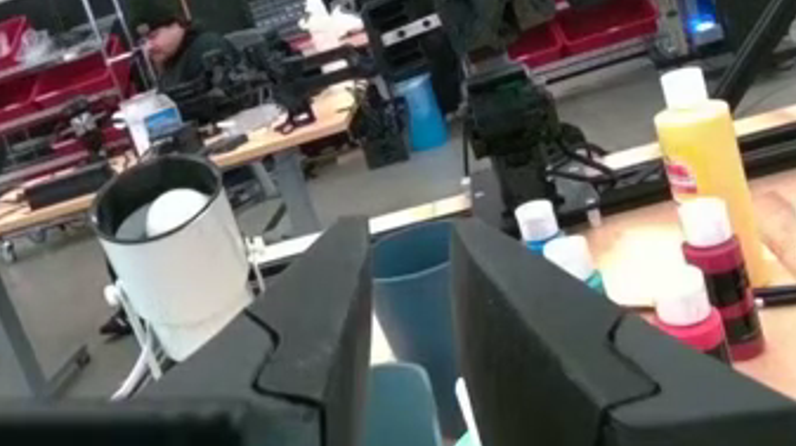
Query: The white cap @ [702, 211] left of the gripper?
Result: no
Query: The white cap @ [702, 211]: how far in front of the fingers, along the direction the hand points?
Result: around 31.7 cm
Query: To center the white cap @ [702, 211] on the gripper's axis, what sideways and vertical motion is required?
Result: 20.4 cm right; 15.0 cm down
